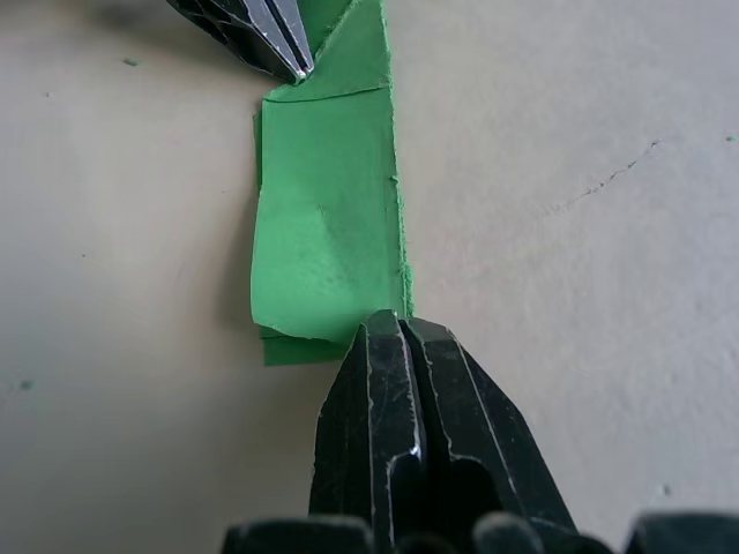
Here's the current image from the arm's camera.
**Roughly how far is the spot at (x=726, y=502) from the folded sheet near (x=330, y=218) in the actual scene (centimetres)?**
10.5 cm

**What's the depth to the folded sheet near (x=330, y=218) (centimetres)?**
11.6 cm

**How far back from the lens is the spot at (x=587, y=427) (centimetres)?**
9.6 cm

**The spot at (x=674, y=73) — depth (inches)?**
5.2 in

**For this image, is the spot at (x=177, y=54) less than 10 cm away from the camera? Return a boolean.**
false

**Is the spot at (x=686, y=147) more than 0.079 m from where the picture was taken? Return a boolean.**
true

